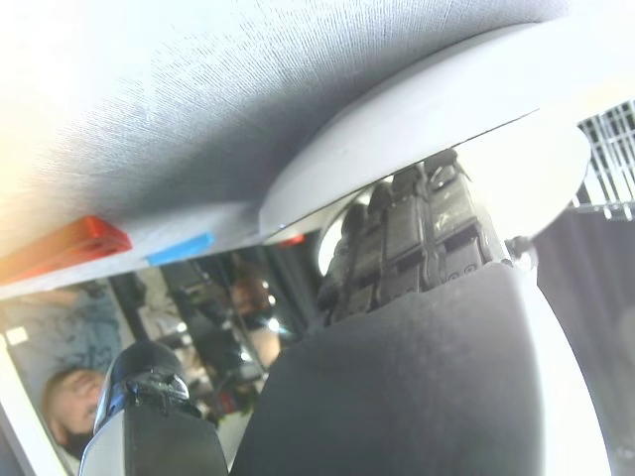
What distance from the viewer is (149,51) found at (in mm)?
53

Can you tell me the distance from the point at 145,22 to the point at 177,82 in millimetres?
17

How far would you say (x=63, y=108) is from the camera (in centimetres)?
5.8

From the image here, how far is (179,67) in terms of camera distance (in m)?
0.061

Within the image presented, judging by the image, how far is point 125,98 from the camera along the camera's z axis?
63 millimetres

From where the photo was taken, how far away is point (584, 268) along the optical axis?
0.764 m

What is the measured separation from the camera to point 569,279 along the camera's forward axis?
785mm

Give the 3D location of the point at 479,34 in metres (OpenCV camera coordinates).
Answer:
(0.042, -0.065, 0.096)

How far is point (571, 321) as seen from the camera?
793mm

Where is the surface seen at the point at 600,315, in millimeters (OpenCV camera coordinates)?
(612, 146, 756)

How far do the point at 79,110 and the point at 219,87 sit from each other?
0.027m

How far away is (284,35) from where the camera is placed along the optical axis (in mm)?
64

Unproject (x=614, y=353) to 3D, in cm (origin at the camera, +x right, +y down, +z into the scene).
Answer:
(64.3, 23.3, 75.0)

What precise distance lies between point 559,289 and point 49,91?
0.958m

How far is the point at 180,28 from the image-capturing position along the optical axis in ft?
0.169

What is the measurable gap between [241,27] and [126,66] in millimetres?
21

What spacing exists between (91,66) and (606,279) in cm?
95.4
